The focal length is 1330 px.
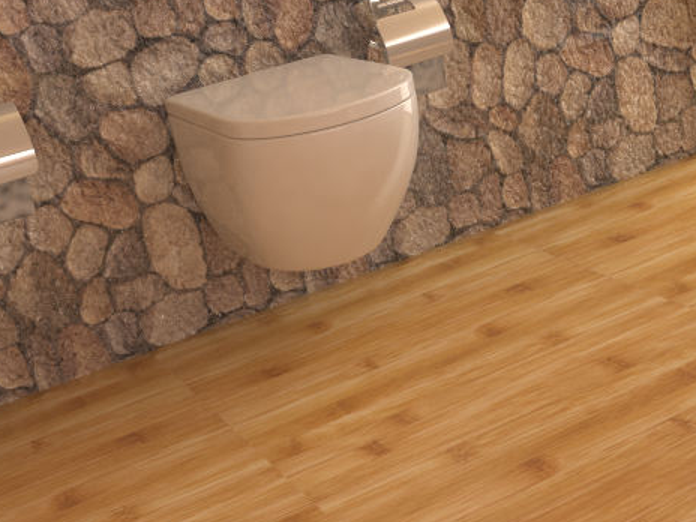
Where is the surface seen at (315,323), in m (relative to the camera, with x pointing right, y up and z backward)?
(-0.07, -0.13, -2.78)

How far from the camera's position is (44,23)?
2553mm

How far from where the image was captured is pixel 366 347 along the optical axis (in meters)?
2.60

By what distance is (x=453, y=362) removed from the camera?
2.45 m

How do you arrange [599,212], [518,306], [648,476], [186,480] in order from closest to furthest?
[648,476] → [186,480] → [518,306] → [599,212]

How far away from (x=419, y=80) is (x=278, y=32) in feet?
1.00

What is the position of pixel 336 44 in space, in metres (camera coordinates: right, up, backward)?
(-0.02, 0.46, -2.81)

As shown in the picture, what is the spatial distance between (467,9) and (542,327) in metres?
0.81

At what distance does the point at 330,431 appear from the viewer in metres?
2.29

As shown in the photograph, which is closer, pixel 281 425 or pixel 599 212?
pixel 281 425

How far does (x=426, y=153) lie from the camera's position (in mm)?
2962

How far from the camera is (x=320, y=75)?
101 inches

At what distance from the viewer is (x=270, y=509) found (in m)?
2.08

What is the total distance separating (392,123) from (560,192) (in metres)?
0.90

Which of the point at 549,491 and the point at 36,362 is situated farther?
the point at 36,362

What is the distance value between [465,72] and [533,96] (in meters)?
0.19

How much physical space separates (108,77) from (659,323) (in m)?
1.16

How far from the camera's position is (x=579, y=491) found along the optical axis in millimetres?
1928

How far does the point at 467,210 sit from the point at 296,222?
0.72 metres

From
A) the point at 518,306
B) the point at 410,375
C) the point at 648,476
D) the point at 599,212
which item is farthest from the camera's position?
the point at 599,212

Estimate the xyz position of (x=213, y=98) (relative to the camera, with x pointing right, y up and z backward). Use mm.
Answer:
(-255, 312, -2573)

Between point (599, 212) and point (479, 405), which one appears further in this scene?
point (599, 212)

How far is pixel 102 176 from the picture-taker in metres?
2.66
